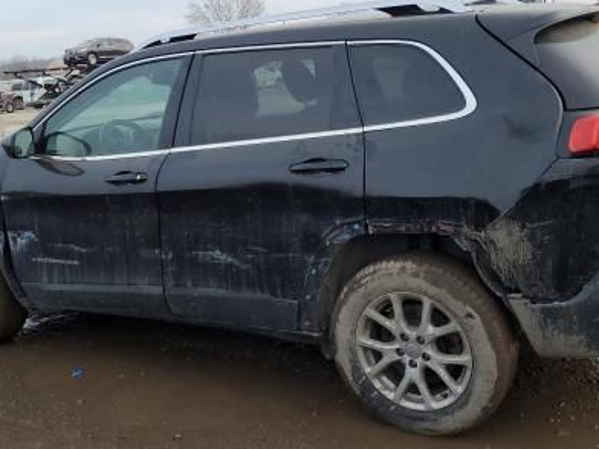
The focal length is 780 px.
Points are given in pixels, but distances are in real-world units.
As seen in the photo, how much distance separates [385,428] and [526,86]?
162cm

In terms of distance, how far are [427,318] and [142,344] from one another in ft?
7.13

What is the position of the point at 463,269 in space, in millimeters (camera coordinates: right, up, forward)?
(682, -187, 3236)

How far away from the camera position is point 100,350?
4797mm

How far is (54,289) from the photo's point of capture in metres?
4.46

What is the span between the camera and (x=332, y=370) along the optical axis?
13.9 feet

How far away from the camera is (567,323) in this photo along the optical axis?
10.0ft

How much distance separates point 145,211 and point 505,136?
1.85 metres

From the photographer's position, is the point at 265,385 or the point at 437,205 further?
the point at 265,385

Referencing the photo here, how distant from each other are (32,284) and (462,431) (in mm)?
2606

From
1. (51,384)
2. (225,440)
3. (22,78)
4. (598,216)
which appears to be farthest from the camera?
(22,78)

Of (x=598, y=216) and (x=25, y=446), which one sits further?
(x=25, y=446)

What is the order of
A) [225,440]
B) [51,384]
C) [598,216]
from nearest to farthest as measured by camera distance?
[598,216], [225,440], [51,384]

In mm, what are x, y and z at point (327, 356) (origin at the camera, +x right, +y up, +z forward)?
(133, -619, 3665)

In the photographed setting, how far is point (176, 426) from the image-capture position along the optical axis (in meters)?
3.74

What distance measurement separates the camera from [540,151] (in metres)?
2.99

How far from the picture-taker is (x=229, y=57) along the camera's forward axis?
3841 mm

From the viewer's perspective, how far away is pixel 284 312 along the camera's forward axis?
12.0ft

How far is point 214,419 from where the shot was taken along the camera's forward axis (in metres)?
3.79

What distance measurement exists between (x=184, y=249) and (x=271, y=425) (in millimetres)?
951

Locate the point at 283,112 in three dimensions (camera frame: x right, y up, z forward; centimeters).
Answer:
(-7, 52, 362)

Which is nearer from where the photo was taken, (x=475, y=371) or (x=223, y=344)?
(x=475, y=371)

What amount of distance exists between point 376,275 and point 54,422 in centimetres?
181
